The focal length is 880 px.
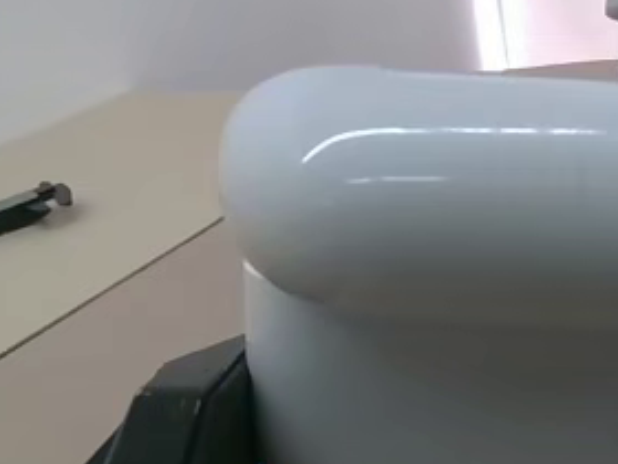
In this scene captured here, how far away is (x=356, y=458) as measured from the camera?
89 millimetres

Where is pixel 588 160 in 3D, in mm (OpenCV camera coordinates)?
(23, -6, 69)

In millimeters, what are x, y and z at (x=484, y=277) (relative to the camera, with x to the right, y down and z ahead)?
(15, 4, 72)

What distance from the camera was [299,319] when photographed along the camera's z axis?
0.278 ft

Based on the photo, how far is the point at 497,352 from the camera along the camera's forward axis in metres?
0.083

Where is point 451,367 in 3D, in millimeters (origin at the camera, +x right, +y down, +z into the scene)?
(14, 13, 84)

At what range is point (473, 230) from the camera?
7.0 cm

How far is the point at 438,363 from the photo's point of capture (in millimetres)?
84

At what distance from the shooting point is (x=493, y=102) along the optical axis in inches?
2.88

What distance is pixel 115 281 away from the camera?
0.447 metres

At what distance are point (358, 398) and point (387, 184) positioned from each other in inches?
1.02

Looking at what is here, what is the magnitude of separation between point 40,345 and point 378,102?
13.68 inches

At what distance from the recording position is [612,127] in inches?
2.76

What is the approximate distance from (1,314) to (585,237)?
0.407 m

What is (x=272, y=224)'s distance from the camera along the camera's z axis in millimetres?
73
